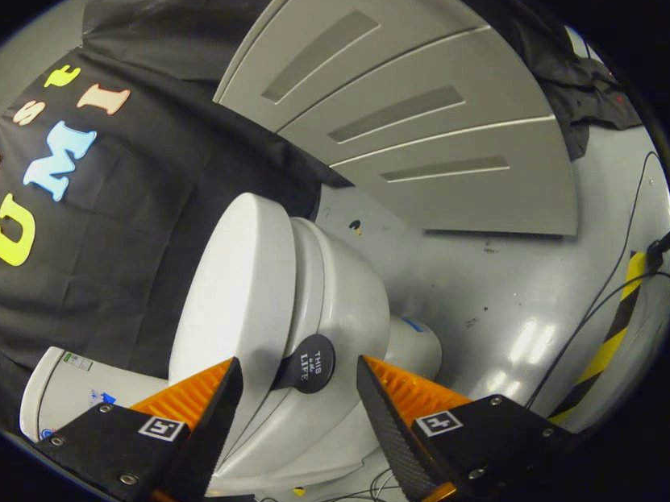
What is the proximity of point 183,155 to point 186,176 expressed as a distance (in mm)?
106

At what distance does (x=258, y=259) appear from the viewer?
0.187 metres

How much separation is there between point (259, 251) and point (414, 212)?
0.429 meters

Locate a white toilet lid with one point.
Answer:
(242, 288)

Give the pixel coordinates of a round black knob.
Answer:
(307, 363)

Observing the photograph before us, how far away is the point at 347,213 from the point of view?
998mm

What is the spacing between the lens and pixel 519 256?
1.511ft

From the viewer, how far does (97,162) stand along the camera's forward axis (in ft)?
2.206

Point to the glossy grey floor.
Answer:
(529, 304)

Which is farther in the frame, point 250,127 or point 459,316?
point 250,127

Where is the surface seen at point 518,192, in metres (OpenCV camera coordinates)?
(0.279, -0.099, 0.318)

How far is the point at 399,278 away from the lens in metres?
0.693

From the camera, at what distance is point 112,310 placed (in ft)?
2.333

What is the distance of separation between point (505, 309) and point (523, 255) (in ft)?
0.440

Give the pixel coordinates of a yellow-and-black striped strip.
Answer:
(613,338)

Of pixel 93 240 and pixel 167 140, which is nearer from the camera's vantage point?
pixel 93 240

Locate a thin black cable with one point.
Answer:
[584,321]

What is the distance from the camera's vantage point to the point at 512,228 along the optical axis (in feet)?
1.386

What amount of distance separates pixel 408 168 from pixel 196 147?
923mm

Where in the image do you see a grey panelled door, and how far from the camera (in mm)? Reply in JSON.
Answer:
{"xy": [414, 120], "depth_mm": 280}

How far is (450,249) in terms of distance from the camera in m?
0.608

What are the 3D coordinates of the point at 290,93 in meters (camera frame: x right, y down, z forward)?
(-0.052, -0.244, 0.292)

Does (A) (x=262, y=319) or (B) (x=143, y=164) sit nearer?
(A) (x=262, y=319)
